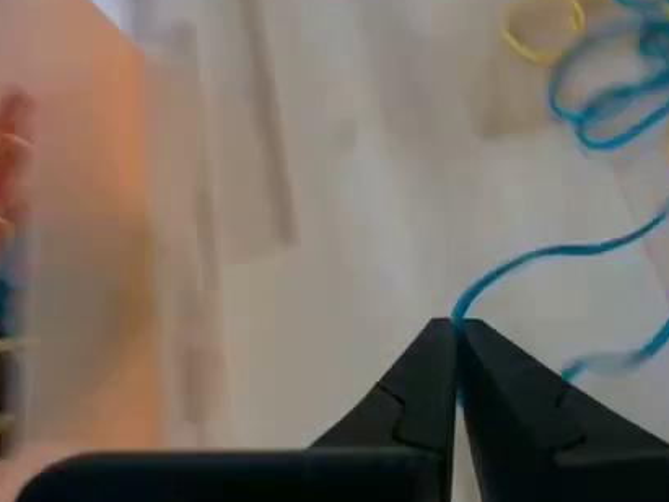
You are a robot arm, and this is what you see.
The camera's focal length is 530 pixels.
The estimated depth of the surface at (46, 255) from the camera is 213 mm.
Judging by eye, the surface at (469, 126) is 217 mm from the camera.
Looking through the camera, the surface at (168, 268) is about 265 mm away.
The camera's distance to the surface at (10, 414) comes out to 259 mm.
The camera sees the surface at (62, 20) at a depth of 268 mm.
